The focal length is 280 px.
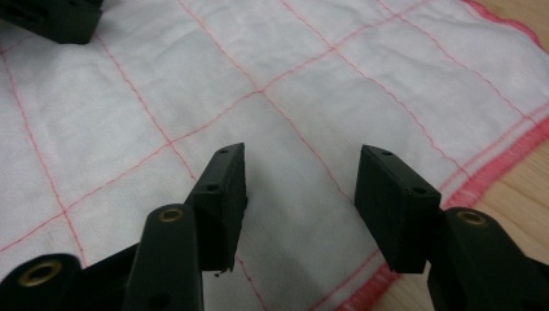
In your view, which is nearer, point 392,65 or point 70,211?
point 70,211

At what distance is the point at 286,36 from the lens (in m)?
0.148

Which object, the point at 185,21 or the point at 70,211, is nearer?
the point at 70,211

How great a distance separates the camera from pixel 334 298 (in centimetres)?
9.6

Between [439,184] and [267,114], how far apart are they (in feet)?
0.257

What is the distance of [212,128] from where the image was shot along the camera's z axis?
0.124 metres

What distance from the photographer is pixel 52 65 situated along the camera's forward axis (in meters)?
0.137

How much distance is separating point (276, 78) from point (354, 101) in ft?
0.127

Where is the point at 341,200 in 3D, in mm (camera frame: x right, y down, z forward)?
(27, 18, 111)

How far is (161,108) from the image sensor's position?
5.03 inches

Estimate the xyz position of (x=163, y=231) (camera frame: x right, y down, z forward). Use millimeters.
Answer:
(-23, 16, 60)

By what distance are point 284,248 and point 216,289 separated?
27mm

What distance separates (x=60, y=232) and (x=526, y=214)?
0.179 meters

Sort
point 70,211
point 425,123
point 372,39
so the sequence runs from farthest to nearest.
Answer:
1. point 372,39
2. point 425,123
3. point 70,211

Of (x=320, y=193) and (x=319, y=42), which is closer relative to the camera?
(x=320, y=193)

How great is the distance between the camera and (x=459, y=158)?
0.395 ft

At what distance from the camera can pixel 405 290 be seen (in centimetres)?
9.8

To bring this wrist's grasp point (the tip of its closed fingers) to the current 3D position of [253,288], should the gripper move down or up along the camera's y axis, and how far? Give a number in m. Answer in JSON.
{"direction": "down", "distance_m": 0.040}

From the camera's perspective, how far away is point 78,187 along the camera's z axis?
111mm

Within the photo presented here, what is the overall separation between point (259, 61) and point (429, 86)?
8.4cm

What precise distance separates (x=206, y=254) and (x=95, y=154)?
78 millimetres

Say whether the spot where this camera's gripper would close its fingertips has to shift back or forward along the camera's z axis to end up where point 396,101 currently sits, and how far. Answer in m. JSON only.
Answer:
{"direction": "forward", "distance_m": 0.020}

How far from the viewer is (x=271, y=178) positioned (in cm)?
11.5

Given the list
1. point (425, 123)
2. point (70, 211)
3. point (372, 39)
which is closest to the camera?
point (70, 211)

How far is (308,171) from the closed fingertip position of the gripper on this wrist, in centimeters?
0.7

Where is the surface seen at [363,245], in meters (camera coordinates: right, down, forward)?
(0.033, 0.034, 0.104)

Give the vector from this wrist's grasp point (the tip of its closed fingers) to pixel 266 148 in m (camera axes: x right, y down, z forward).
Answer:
(-0.012, -0.009, 0.008)
